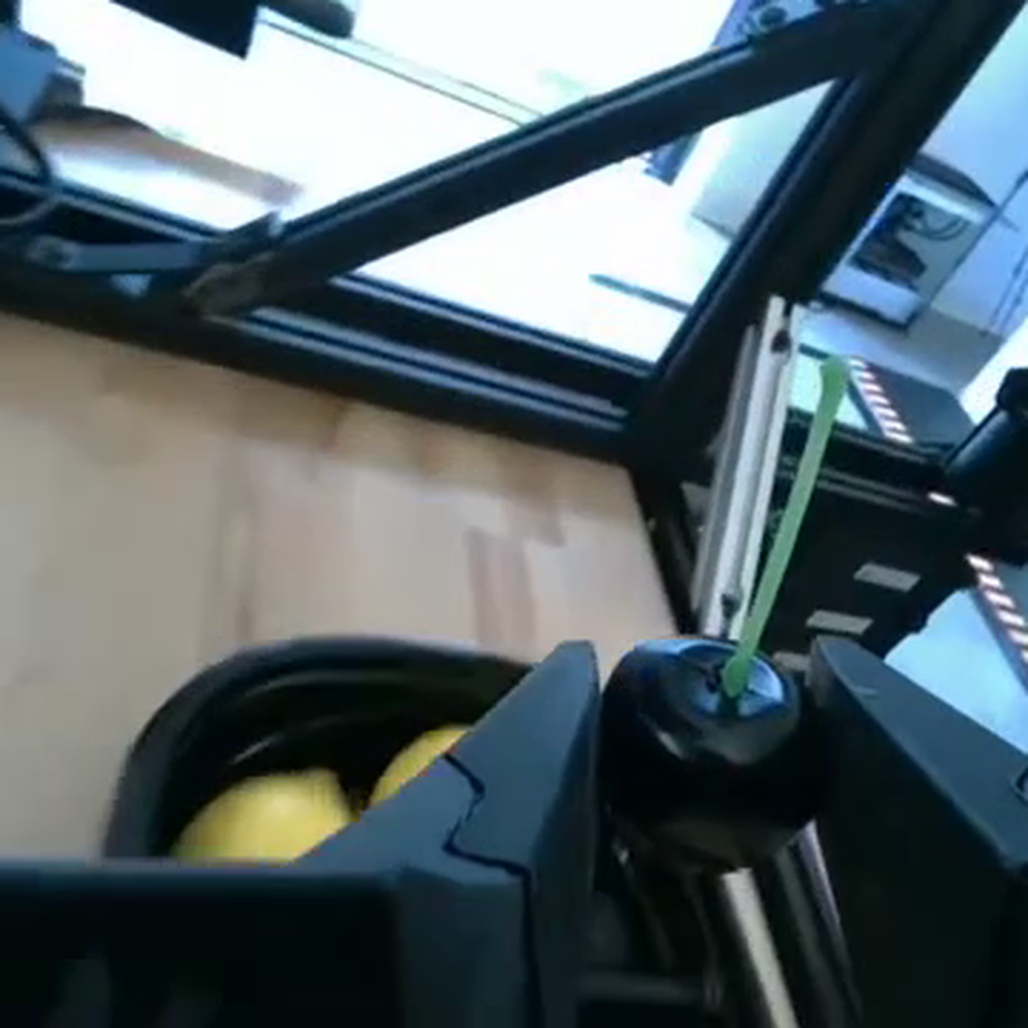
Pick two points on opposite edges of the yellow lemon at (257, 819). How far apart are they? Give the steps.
True span ≈ 3.7 cm
Edge pixels: (186, 828), (348, 809)
Span in the image = √((348 - 186)² + (828 - 809)²) = 163 px
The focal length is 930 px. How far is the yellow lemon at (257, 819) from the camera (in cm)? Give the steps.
Depth = focal length × true span / span in the image = 930 × 3.7 / 163 = 21.1 cm
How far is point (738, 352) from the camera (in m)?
0.43
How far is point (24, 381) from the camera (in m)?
0.33
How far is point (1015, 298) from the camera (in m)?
2.92
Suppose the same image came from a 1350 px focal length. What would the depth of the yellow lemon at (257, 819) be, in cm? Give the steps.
Depth = focal length × true span / span in the image = 1350 × 3.7 / 163 = 30.6 cm
